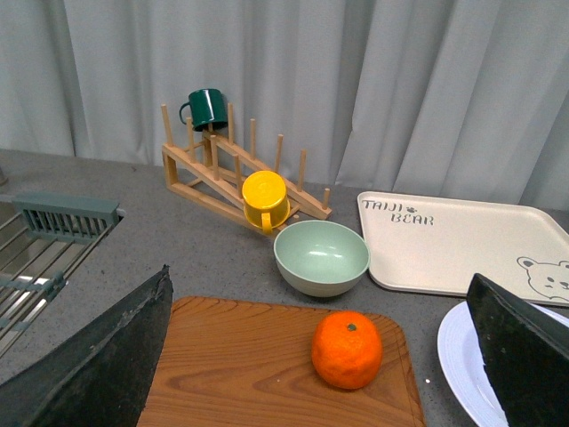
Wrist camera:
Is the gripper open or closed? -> The gripper is open.
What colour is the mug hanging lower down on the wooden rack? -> Bright yellow
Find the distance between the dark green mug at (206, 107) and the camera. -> 0.672 metres
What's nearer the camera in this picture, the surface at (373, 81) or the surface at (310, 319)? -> The surface at (310, 319)
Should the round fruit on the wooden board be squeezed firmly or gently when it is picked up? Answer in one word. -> Gently
